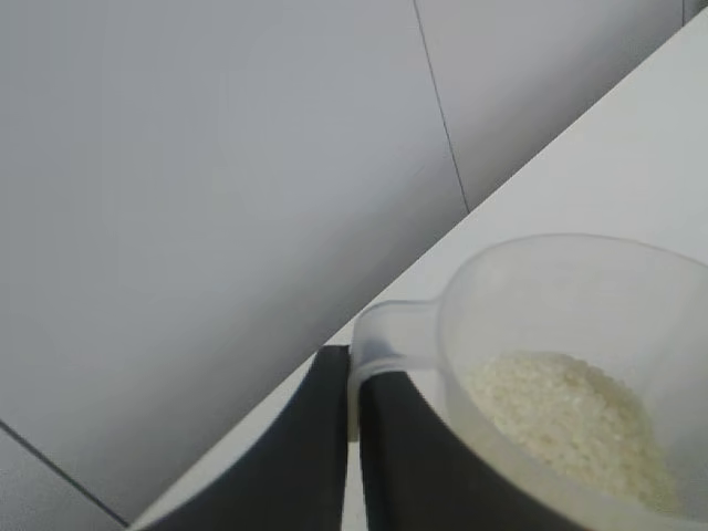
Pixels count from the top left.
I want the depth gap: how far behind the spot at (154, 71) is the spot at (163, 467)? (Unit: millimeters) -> That's about 95 millimetres.
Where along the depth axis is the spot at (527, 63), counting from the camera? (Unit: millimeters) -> Its depth is about 543 millimetres.
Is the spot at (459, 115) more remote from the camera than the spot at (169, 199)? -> yes
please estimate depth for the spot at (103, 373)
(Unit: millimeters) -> 371 millimetres, roughly.
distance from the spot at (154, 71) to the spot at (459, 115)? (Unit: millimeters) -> 275 millimetres
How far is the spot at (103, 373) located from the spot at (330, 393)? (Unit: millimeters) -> It's about 324 millimetres.
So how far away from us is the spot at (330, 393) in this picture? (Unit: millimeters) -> 95 millimetres from the camera.
